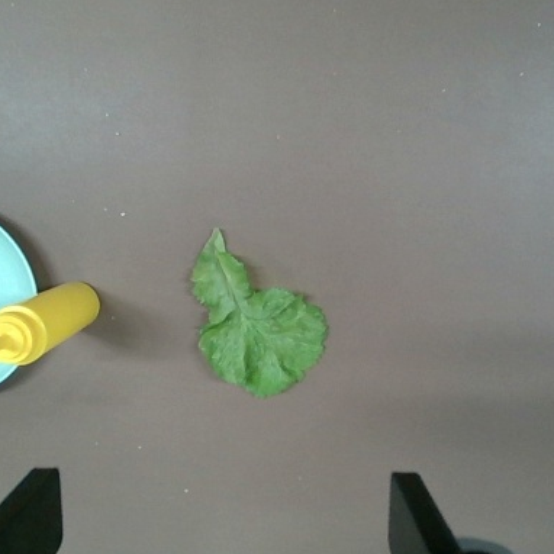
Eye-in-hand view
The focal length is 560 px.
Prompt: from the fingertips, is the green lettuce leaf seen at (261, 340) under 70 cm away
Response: Yes

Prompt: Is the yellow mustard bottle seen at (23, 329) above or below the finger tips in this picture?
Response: Above

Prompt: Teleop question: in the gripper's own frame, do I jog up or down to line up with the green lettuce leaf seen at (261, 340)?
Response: Down

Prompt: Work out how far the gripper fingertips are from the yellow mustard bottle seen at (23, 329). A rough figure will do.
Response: 31 cm

